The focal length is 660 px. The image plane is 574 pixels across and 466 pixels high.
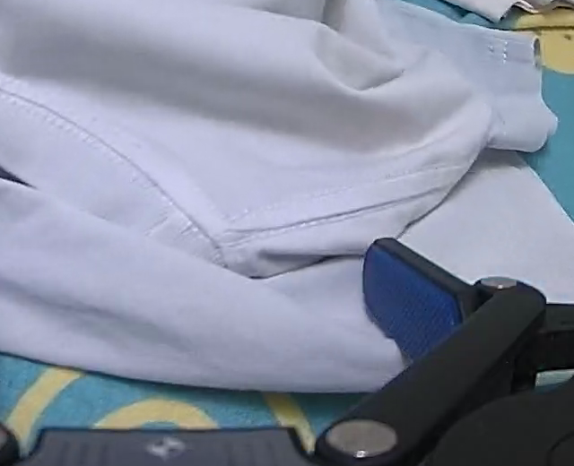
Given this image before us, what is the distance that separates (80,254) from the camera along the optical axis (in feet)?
0.43

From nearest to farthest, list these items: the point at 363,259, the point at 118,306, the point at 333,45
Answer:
the point at 118,306 → the point at 363,259 → the point at 333,45

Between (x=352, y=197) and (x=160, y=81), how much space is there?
0.170 feet

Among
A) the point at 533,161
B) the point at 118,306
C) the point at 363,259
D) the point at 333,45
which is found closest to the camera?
the point at 118,306

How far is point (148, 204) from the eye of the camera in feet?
0.45

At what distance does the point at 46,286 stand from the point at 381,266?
0.07 meters

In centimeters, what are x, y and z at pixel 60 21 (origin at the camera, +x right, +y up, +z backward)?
(-5.0, 4.7, -13.7)

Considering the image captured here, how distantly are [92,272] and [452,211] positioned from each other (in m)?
0.11

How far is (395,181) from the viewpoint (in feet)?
0.57

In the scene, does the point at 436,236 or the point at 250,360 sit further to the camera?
the point at 436,236

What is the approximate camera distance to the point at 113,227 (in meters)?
0.13

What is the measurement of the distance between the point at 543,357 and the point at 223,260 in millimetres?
73

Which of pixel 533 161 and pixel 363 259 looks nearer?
pixel 363 259

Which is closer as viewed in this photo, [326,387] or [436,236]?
[326,387]

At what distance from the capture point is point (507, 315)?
0.09 metres

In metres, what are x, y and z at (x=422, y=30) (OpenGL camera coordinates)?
(0.052, 0.073, -0.240)

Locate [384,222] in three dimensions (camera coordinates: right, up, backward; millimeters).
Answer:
(23, 2, -157)

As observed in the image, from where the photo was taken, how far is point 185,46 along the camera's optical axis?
0.472 feet

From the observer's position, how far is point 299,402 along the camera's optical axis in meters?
0.14

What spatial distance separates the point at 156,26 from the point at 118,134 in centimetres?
2.6

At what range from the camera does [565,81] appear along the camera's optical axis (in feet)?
0.92

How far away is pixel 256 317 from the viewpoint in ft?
0.44

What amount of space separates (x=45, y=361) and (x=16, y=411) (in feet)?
0.05
